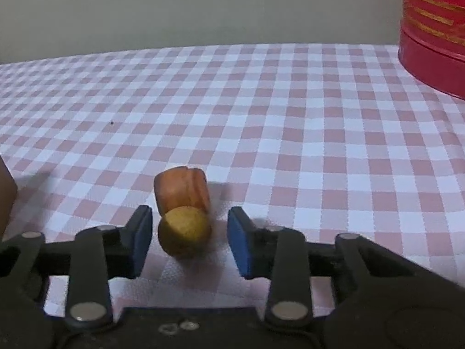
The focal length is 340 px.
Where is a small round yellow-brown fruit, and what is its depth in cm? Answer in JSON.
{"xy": [184, 230], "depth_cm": 15.2}
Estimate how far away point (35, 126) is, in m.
0.309
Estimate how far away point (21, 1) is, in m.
0.492
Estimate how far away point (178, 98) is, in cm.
30.1
